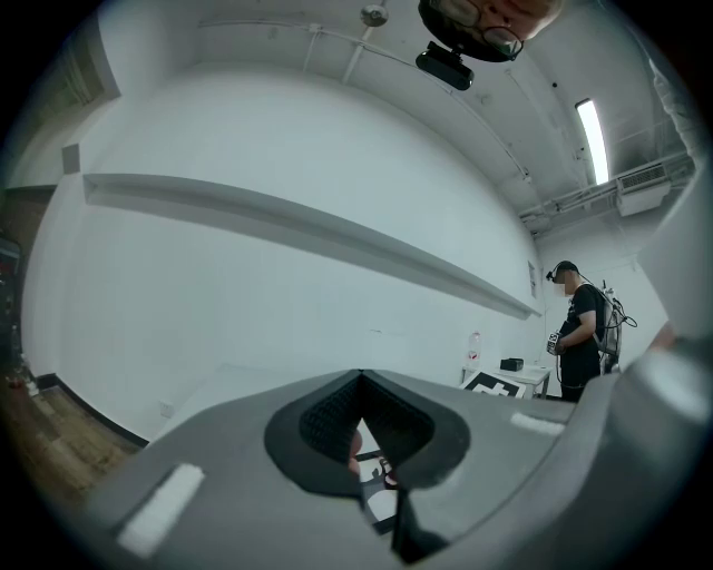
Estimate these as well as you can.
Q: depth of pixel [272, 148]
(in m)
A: around 0.650 m
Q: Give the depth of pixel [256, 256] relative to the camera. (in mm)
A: around 702 mm
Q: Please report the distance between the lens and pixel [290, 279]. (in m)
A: around 0.753 m
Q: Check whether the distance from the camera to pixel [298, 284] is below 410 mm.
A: no
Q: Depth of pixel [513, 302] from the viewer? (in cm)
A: around 164.8 cm
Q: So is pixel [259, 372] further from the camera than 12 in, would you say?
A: yes
